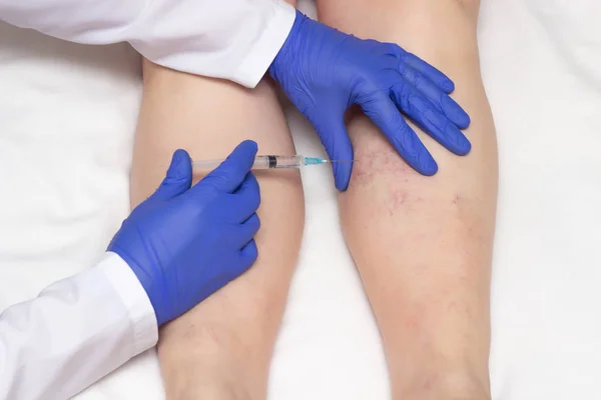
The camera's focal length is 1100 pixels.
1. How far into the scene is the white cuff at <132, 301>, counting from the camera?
81.9 cm
